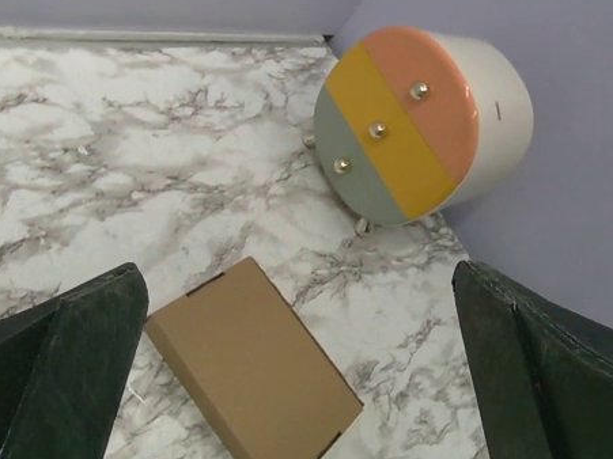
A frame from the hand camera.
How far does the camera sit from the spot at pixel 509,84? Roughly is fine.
approx. 646 millimeters
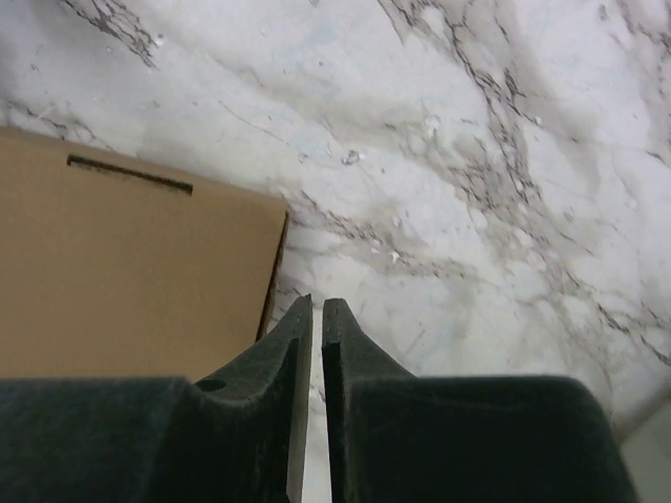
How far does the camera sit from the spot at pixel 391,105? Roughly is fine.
approx. 208 millimeters
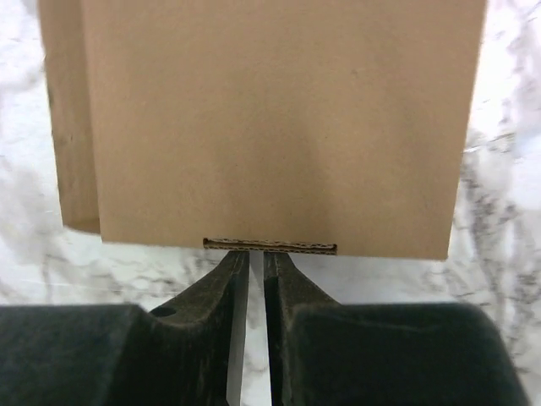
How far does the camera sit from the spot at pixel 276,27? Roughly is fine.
approx. 108 millimeters
